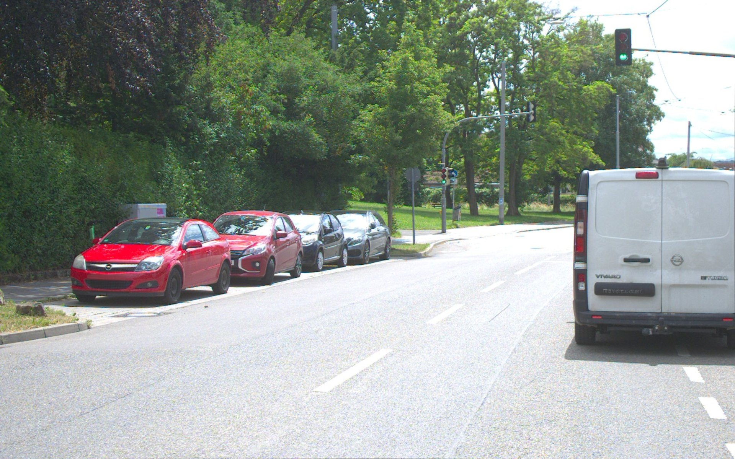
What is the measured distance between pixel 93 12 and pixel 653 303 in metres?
15.6

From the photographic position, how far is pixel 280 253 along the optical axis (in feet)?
88.4

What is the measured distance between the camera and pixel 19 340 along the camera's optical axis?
51.9 feet

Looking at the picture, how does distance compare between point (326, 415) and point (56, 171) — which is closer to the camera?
point (326, 415)

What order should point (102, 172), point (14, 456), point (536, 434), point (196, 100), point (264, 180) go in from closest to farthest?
point (14, 456)
point (536, 434)
point (102, 172)
point (196, 100)
point (264, 180)

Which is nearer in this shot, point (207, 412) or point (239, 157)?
point (207, 412)

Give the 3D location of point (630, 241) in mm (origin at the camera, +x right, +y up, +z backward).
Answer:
(2705, -172, -13355)

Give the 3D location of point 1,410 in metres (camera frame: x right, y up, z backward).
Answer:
(-2.79, -1.42, -10.09)

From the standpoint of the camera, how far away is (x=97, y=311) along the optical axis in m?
20.5

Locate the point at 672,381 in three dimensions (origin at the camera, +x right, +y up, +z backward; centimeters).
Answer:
(275, -139, -1173)

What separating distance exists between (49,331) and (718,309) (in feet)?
26.6

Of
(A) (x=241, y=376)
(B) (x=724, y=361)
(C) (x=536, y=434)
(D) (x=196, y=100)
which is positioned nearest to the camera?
(C) (x=536, y=434)

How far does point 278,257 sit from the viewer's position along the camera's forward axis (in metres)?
26.7

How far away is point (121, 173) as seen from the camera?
2978 centimetres

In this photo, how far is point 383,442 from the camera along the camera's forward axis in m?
8.56

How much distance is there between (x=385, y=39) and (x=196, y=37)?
1808 centimetres

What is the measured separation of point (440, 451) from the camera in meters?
8.26

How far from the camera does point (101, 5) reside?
2657 centimetres

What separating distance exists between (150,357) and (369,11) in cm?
3941

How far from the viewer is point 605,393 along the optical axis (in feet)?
36.1

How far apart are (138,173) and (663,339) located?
749 inches

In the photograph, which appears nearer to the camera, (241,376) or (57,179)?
(241,376)

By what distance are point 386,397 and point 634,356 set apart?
4138mm
